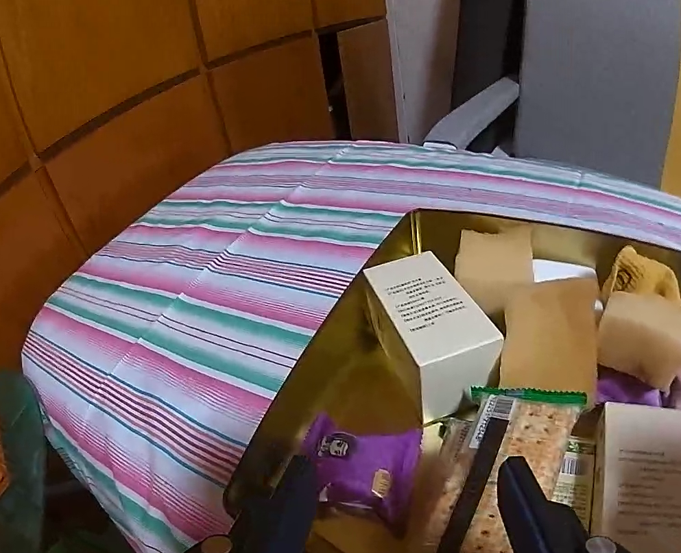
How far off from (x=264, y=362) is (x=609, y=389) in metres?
0.236

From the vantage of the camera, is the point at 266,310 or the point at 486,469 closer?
the point at 486,469

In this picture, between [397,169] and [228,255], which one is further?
[397,169]

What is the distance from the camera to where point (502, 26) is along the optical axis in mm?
906

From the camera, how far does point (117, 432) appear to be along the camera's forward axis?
278 millimetres

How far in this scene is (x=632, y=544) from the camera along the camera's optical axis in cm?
10.9

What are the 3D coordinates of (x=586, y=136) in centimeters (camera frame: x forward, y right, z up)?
(84.1, 55.8, 36.0)

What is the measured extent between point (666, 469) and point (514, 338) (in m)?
0.106

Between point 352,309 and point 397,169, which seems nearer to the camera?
point 352,309

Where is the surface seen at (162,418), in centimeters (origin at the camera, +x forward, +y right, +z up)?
(27.9, -13.5, -9.8)

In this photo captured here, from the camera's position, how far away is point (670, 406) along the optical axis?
0.581 feet

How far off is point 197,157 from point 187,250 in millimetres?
401

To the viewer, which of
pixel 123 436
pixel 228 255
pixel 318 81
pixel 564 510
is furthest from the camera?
pixel 318 81

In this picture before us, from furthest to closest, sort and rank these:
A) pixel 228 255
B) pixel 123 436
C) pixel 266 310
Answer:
pixel 228 255
pixel 266 310
pixel 123 436

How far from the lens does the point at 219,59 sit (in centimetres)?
76.6

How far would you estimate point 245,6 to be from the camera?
2.530ft

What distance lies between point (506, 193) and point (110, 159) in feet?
2.012

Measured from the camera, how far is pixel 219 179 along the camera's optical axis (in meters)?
0.632

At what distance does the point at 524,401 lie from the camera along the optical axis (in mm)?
183

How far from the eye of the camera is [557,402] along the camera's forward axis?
177 mm

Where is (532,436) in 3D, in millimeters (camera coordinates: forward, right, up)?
(166, 86, -71)

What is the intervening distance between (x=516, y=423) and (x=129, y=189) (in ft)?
2.344

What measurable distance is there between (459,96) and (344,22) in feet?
1.300
